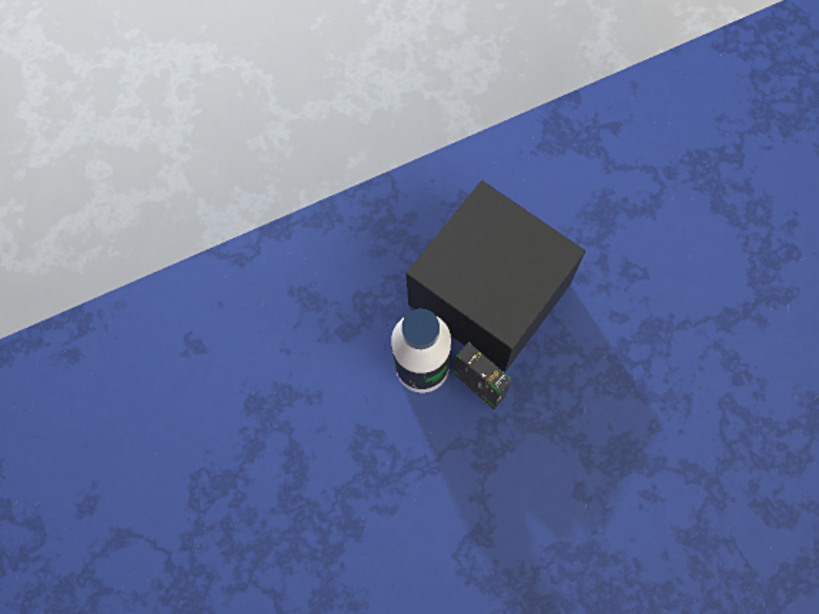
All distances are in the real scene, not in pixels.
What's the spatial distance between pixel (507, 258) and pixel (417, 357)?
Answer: 11.9cm
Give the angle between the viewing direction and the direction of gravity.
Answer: 18 degrees
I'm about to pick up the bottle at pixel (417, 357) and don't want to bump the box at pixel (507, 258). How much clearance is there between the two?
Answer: 1.5cm
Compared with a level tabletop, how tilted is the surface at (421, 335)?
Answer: 1 degree
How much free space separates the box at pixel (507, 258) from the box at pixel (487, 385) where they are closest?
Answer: 1.3cm
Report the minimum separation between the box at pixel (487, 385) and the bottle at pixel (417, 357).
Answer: 0.6cm
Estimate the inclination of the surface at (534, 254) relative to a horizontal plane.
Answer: 0 degrees
